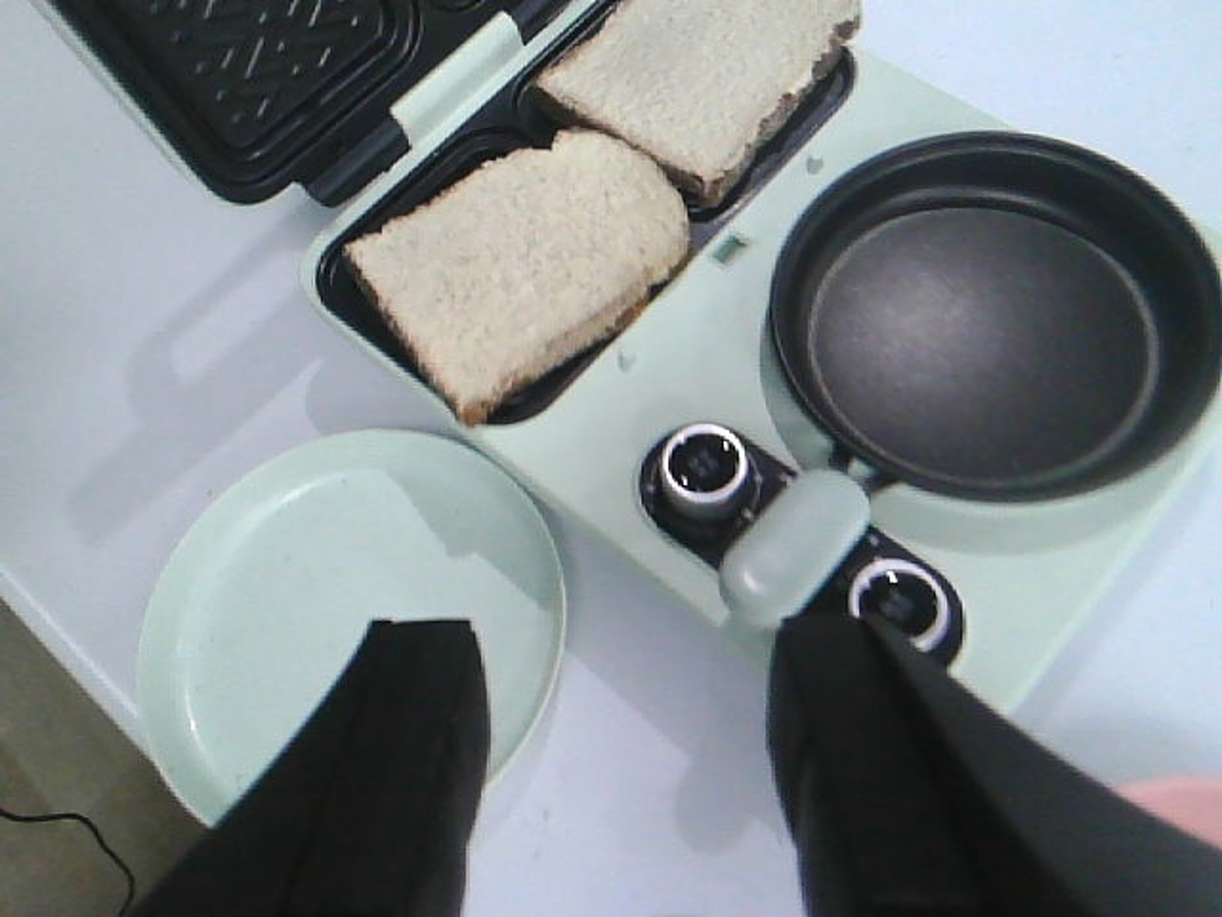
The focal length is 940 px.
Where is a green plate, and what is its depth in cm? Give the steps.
Position in the image: (354, 530)
Endpoints: (139, 650), (562, 583)
Span in pixels = √((562 − 139)² + (650 − 583)²) = 428 px
Real span ≈ 18.3 cm
Distance from the camera = focal length × real span ÷ span in pixels = 940 × 18.3 ÷ 428 = 40.2 cm
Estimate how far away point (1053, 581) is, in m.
0.337
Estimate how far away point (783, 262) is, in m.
0.381
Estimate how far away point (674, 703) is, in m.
0.391
